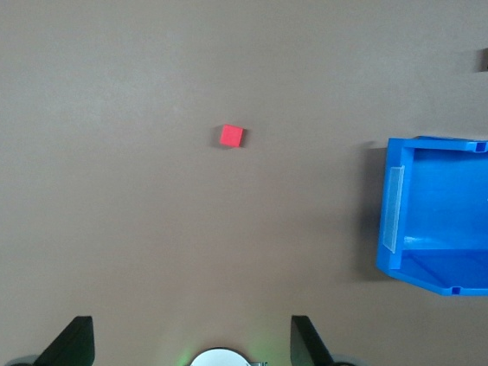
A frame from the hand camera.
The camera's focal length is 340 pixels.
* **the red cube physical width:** 3.9 cm
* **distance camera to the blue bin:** 58.6 cm
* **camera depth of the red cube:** 60.8 cm
